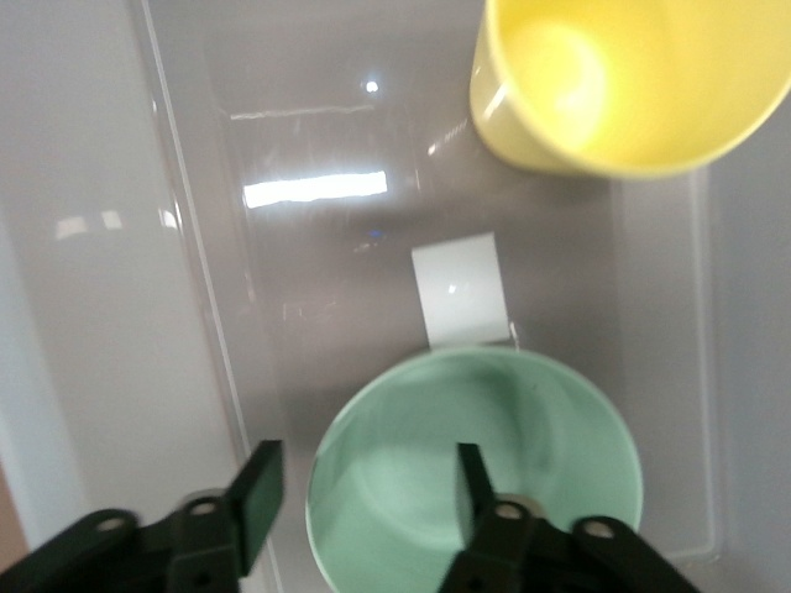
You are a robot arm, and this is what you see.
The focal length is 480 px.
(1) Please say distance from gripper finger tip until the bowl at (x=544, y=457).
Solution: About 8.9 centimeters
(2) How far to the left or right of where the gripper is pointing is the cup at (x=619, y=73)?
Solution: Right: 9.3 centimeters
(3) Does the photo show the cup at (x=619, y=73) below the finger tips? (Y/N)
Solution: N
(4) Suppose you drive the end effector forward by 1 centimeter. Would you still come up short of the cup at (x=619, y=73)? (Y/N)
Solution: Y
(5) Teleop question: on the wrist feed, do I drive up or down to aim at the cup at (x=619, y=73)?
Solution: Up
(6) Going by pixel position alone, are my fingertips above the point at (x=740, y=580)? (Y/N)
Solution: Y
